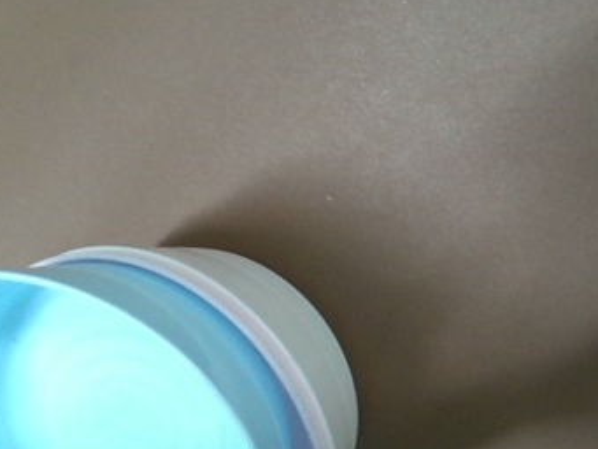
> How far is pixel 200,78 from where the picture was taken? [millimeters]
From where the picture was taken, pixel 200,78 is about 213 millimeters away.
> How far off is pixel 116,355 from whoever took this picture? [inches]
The range from the camera to pixel 116,355 is 7.7 inches.
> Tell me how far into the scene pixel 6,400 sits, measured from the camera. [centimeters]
Pixel 6,400 is at a depth of 20.2 centimeters.
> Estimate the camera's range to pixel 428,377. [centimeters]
The distance between the lens and pixel 428,377 is 20.0 centimeters.
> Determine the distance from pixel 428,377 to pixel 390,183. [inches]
Taking depth into account, pixel 428,377 and pixel 390,183 are 2.3 inches apart.
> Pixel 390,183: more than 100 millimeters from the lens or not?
yes
